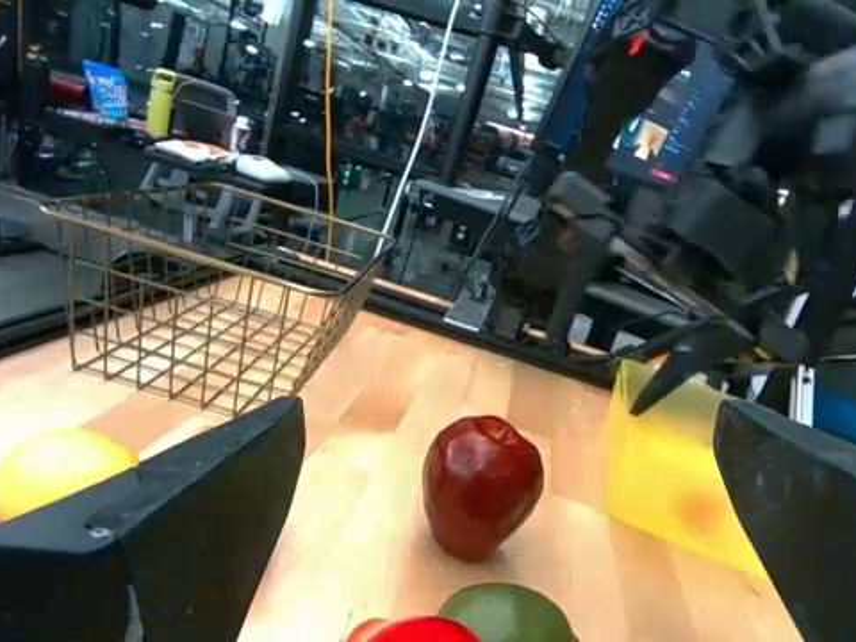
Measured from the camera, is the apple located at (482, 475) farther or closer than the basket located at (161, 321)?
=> Closer
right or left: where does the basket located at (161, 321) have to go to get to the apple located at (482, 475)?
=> Right
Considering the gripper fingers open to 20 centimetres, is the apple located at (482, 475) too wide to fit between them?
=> No
